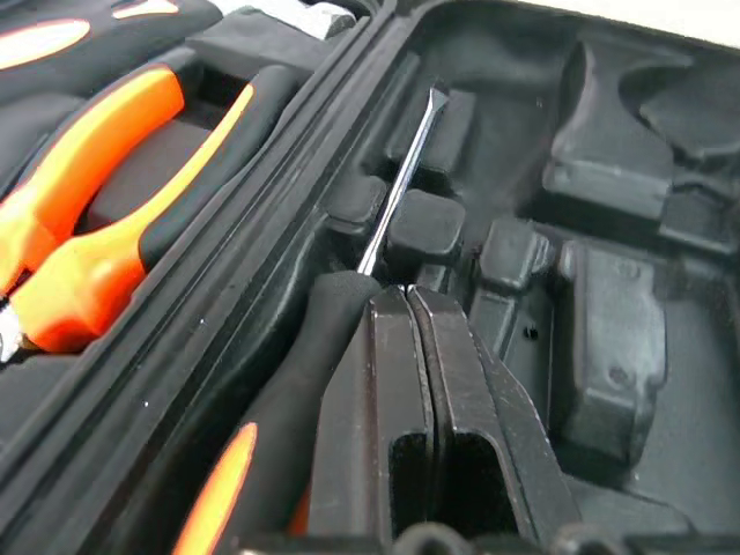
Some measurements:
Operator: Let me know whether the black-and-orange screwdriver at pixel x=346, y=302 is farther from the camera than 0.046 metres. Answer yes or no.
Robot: Yes.
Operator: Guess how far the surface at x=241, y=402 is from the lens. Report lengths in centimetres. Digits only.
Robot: 8.8
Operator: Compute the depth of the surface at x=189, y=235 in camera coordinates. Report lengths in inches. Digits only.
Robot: 3.8
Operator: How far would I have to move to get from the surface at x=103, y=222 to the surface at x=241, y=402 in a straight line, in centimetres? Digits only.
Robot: 5.7
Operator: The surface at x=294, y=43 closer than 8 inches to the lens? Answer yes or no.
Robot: Yes.
